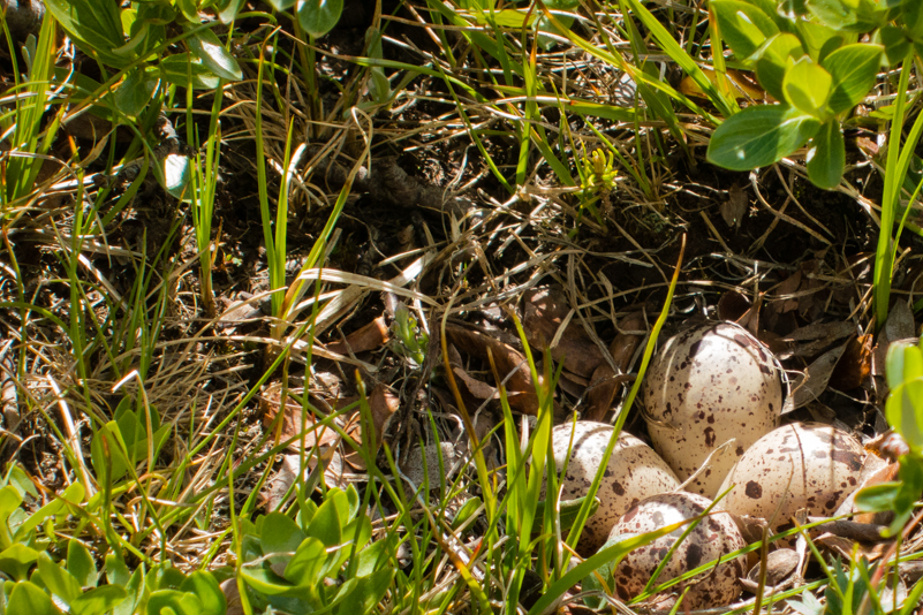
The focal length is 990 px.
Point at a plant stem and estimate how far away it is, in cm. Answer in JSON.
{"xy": [891, 200], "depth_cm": 21.8}
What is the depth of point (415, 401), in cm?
23.9
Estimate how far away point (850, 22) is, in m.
0.175
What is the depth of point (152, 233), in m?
0.245
